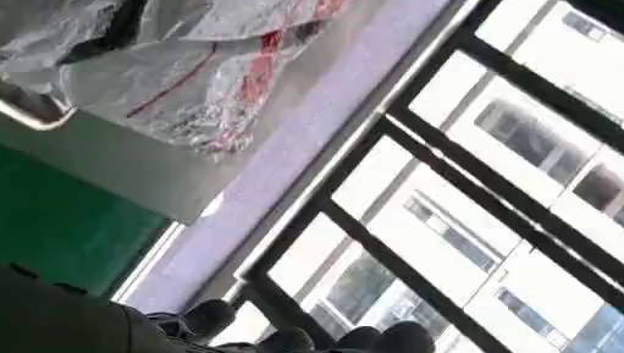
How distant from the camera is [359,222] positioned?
2.48 metres

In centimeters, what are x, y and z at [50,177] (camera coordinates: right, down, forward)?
(-26.9, 0.1, 53.4)

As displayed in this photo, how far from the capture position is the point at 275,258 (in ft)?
8.34

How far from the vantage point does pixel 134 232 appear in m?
0.70

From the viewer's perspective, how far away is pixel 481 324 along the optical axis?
216.7cm

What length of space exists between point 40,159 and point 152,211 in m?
0.21

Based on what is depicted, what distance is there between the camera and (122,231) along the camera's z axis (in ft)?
2.22

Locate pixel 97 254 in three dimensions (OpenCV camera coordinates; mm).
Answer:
(-280, 102, 675)

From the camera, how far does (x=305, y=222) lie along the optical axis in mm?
2556

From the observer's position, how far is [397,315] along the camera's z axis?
7.506ft

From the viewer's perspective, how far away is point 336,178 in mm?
2577
